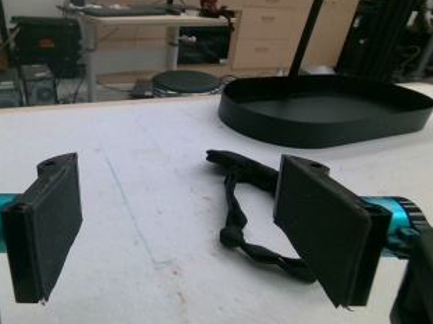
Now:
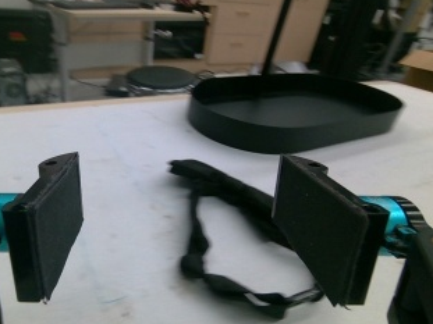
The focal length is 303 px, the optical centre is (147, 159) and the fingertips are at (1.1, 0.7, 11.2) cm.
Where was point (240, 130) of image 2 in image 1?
[270, 125]
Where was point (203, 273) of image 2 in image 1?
[243, 242]
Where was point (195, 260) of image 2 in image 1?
[235, 231]
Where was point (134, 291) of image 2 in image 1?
[181, 255]
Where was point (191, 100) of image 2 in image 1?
[222, 99]
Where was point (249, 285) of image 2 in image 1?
[283, 254]
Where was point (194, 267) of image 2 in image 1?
[234, 237]
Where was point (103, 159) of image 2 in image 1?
[144, 149]
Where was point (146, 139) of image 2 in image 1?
[182, 133]
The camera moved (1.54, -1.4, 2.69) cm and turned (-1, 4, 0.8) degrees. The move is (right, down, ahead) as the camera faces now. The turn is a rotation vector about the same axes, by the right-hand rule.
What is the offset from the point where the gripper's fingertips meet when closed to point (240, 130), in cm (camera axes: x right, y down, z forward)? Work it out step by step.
Match in image 1: (270, 125)
Lens distortion: small
Corrected for the turn = (270, 125) rotated by (1, -4, -0.8) degrees = (246, 119)
Disparity in y = 119 − 130 = -11 px
Pixels from centre = 119 − 159 = -40 px
Depth = (focal length × move down − pixels from centre × move ahead) ÷ disparity = (303 × (-1.4) − (-40) × 2.69) ÷ (-11) = (-424.2 − (-107.6)) ÷ (-11) = -316.6 ÷ (-11) = 28.8 cm
Right of the camera = (x − centre x) × depth ÷ focal length = (240 − 147) × 28.8 ÷ 303 = 8.8 cm
Down from the camera = (y − centre y) × depth ÷ focal length = (130 − 159) × 28.8 ÷ 303 = -2.8 cm
From the fingertips = (right, down, depth) − fingertips = (8.8, -2.8, 28.8) − (1.1, 0.7, 11.2) = (7.7, -3.5, 17.6) cm
Between the fingers? no
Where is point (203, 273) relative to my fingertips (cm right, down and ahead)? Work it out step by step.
Match in image 1: (243, 242)
Lens distortion: small
Corrected for the turn = (243, 242) rotated by (1, -4, -0.8) degrees = (221, 234)
Disparity in y = 234 − 273 = -39 px
Pixels from centre = 234 − 159 = 75 px
Depth = (focal length × move down − pixels from centre × move ahead) ÷ disparity = (303 × (-1.4) − 75 × 2.69) ÷ (-39) = (-424.2 − 201.75) ÷ (-39) = -625.95 ÷ (-39) = 16.1 cm
Right of the camera = (x − centre x) × depth ÷ focal length = (203 − 147) × 16.1 ÷ 303 = 3.0 cm
Down from the camera = (y − centre y) × depth ÷ focal length = (273 − 159) × 16.1 ÷ 303 = 6.1 cm
From the fingertips = (right, down, depth) − fingertips = (3.0, 6.1, 16.1) − (1.1, 0.7, 11.2) = (1.9, 5.4, 4.9) cm
Between the fingers? no
